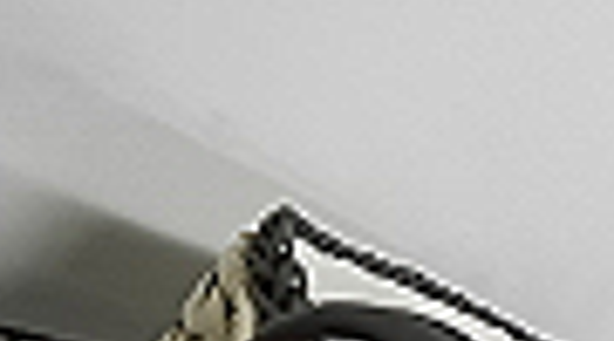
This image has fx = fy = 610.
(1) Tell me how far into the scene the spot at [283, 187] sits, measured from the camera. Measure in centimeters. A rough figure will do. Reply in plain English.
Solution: 40 cm.
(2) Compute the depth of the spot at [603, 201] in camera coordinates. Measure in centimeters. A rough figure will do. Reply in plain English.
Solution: About 50 cm from the camera.
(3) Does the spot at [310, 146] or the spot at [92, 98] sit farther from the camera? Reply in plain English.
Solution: The spot at [310, 146] sits farther back.
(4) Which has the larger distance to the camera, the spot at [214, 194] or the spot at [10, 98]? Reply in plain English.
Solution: The spot at [214, 194] is further.
